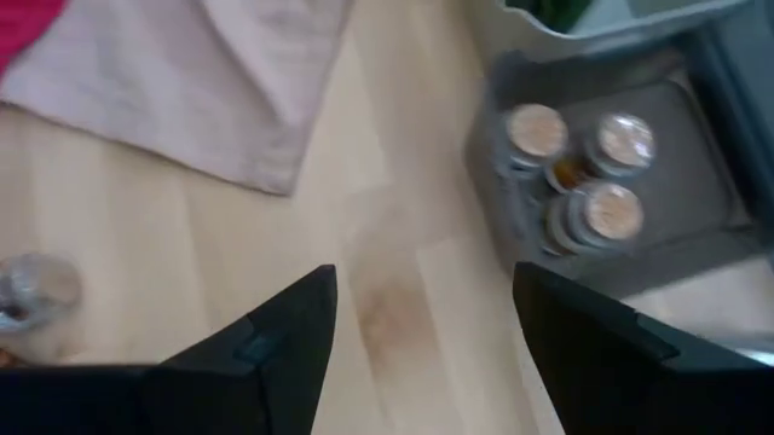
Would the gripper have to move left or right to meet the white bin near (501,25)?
Should be right.

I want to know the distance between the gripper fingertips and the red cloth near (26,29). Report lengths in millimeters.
Looks like 346 mm.

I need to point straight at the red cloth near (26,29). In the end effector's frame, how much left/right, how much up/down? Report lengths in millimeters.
The in-plane displacement from the gripper axis to the red cloth near (26,29) amounts to 265 mm left and 82 mm up.

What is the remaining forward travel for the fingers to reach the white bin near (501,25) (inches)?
Looks like 6.7 in.

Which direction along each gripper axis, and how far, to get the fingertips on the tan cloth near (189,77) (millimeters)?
Shift 152 mm left, 51 mm up and 199 mm forward.

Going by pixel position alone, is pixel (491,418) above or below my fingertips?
In the image, pixel (491,418) is below the fingertips.

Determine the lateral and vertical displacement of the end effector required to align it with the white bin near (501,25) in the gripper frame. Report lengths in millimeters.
The sideways and vertical offset from the gripper's axis to the white bin near (501,25) is 58 mm right and 81 mm up.

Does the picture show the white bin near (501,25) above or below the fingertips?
In the picture, the white bin near (501,25) is above the fingertips.

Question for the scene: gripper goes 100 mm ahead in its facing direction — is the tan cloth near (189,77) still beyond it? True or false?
True.

